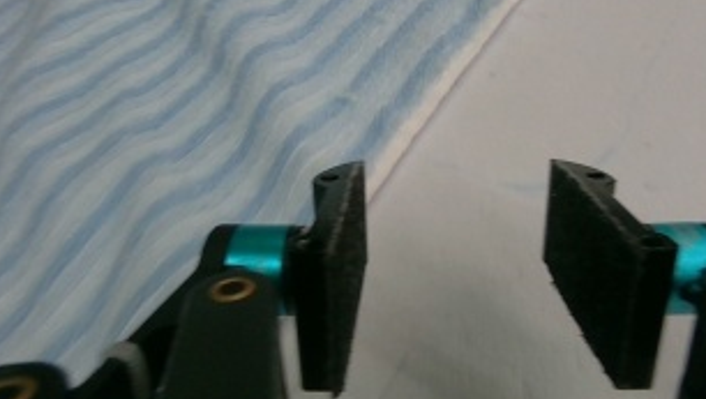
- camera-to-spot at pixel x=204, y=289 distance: 7.1 cm
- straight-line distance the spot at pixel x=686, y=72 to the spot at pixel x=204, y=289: 17.0 cm
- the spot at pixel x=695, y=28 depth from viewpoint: 16.9 cm
